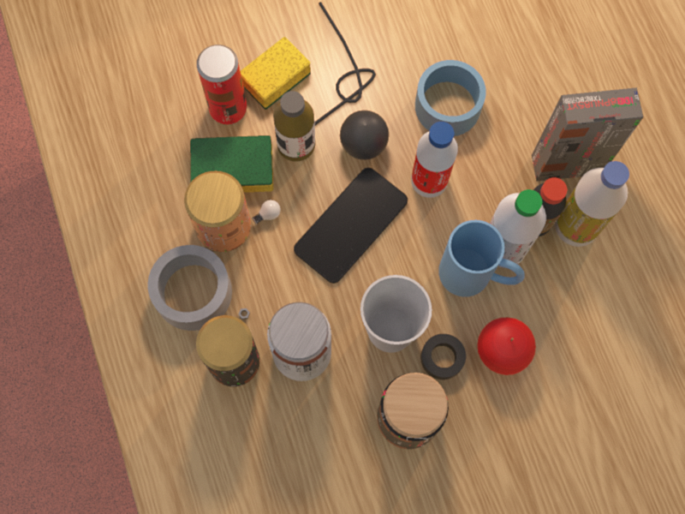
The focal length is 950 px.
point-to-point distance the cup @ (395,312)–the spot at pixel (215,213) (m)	0.27
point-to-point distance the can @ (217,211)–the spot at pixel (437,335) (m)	0.32
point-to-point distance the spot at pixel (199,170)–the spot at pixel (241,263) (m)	0.14
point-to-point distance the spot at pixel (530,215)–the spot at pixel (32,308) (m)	1.20
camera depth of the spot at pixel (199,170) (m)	1.27
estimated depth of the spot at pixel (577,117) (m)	1.13
